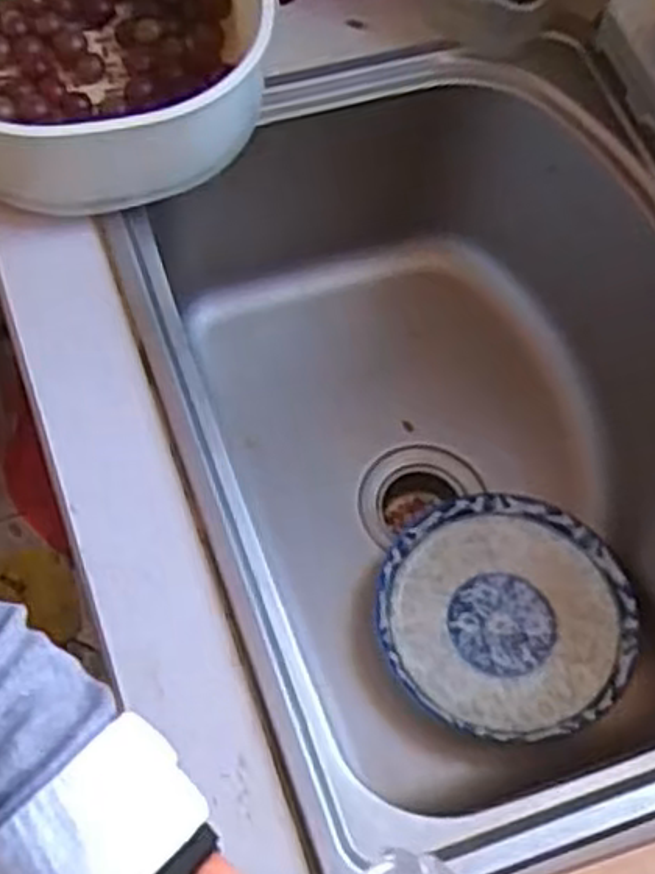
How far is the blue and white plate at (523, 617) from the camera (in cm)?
79.5
